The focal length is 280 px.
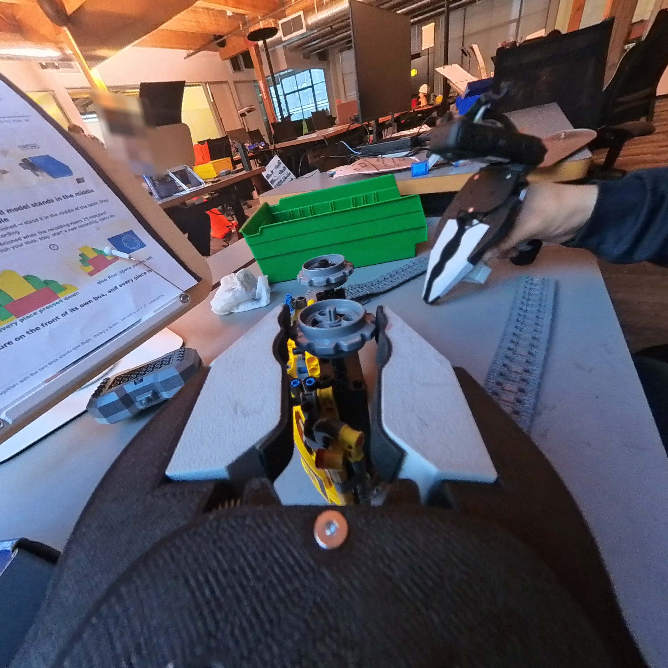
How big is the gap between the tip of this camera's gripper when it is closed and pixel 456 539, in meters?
0.117

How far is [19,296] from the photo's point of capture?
256 mm

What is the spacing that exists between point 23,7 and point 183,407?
8.361m

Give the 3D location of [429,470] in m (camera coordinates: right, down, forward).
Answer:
(0.022, 0.031, 0.063)

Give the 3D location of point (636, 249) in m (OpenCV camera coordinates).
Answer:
(0.310, -0.087, 0.287)

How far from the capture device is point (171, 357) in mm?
311

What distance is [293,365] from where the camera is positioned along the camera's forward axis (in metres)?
0.162

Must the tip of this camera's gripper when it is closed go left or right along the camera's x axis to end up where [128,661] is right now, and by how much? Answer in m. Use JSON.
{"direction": "left", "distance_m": 0.027}

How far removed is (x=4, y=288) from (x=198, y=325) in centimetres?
20.7

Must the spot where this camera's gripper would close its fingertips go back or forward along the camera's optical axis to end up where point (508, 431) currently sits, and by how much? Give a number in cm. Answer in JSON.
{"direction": "back", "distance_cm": 8.1}

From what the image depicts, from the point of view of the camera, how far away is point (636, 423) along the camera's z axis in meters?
0.198

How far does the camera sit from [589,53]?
4.000ft

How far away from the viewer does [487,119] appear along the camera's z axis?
260 millimetres

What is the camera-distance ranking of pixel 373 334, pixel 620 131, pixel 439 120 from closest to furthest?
pixel 373 334 → pixel 439 120 → pixel 620 131

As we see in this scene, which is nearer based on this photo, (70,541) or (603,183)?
(70,541)

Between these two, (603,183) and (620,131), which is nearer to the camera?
(603,183)

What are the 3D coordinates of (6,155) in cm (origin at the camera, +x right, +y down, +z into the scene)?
(-32.4, -17.6, 27.7)

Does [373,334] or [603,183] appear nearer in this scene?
[373,334]

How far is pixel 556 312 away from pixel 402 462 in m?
0.330

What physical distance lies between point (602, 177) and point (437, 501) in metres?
1.717

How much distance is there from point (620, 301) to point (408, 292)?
1477mm

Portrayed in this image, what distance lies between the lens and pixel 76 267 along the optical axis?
0.292 m

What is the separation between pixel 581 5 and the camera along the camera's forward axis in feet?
13.585

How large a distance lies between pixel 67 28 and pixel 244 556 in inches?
315.78

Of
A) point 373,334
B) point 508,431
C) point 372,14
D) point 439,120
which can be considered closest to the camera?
point 508,431

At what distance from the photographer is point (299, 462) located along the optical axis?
223 millimetres

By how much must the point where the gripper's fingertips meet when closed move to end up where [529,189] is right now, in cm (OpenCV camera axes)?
(21.1, -14.1, 15.1)
